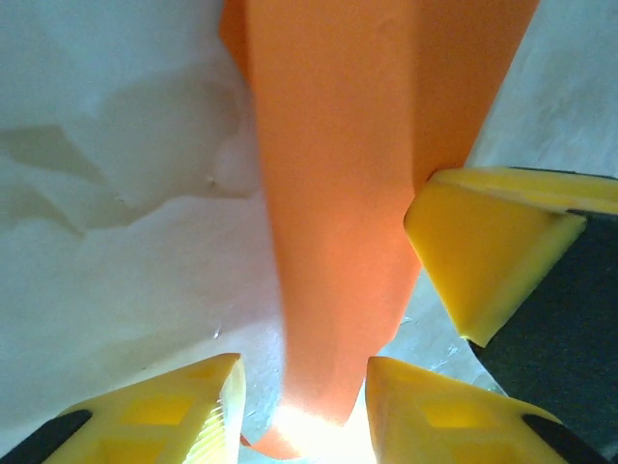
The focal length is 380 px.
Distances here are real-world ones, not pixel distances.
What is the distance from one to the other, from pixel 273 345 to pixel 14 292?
72mm

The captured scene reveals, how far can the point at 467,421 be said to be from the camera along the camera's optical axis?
7.0 centimetres

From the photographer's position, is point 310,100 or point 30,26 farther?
point 310,100

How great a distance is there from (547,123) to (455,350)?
0.440ft

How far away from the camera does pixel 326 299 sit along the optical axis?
0.12m

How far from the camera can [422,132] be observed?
11.1cm

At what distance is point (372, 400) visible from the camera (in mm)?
86

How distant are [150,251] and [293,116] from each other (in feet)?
0.14

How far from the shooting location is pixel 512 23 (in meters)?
0.11

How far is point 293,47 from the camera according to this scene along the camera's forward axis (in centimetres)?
7.6

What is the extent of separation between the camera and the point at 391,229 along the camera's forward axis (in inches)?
4.92

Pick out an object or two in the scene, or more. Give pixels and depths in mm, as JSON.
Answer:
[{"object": "paper", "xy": [338, 193], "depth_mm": 103}]

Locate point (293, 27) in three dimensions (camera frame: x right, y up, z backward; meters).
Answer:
(-0.002, 0.041, -0.074)

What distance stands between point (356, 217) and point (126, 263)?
0.06 m

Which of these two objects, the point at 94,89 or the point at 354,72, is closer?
the point at 94,89

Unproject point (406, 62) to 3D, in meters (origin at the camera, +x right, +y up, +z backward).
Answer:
(0.026, 0.043, -0.094)

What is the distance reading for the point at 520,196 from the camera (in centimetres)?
8.1

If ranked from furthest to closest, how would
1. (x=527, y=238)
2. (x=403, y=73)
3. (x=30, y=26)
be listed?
(x=403, y=73)
(x=527, y=238)
(x=30, y=26)
